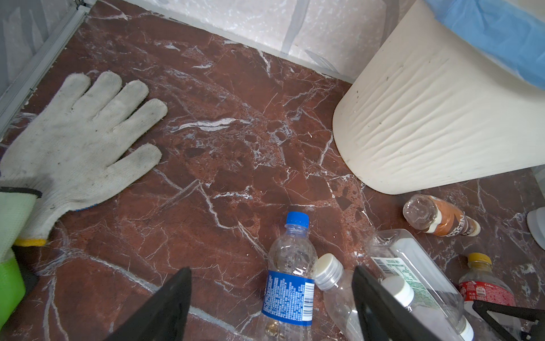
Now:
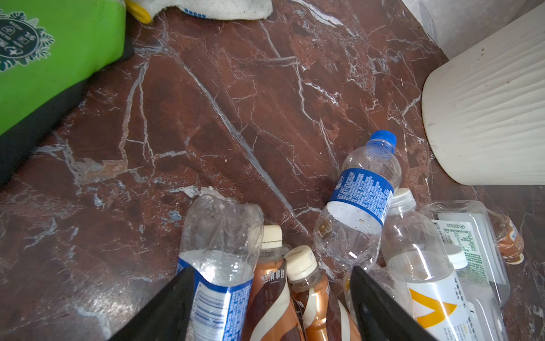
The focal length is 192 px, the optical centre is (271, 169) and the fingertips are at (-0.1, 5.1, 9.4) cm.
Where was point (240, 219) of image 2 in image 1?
out of view
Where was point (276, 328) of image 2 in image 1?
out of view
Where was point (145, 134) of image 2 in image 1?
out of view
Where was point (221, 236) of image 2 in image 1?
out of view
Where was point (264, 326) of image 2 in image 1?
out of view
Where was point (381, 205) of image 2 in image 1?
[298, 306]
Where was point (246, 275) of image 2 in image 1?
out of view
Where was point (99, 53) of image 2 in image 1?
out of view
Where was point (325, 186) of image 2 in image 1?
[262, 284]
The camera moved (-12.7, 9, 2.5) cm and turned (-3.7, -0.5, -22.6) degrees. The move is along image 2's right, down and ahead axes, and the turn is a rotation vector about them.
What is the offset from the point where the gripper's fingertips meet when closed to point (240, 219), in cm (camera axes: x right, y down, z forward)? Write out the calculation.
Same point in image 1: out of view, so can't triangulate
Depth ≈ 13.4 cm
Right of the camera ≈ -2.2 cm
Down from the camera ≈ 3.3 cm
From the fingertips = (right, down, depth) - fingertips = (-2.2, 3.3, 13.4) - (-0.1, 5.1, 9.4) = (-2.1, -1.8, 4.0) cm
Would closing now pinch that exact spot? no
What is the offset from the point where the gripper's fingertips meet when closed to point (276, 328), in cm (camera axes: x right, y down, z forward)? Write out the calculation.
Same point in image 1: out of view, so can't triangulate
Depth ≈ 14.2 cm
Right of the camera ≈ 0.3 cm
Down from the camera ≈ 11.1 cm
From the fingertips = (right, down, depth) - fingertips = (0.3, 11.1, 14.2) - (-0.1, 5.1, 9.4) = (0.4, 6.0, 4.8) cm
Would closing now pinch that exact spot? no
